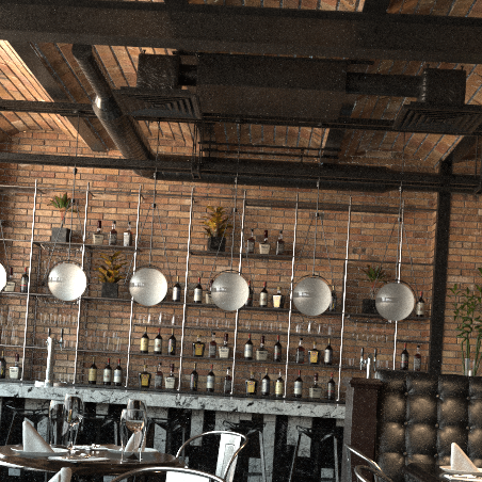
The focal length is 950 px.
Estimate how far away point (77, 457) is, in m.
3.757
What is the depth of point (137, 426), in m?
3.901
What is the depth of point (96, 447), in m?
4.263
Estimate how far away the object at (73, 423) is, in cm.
414.4
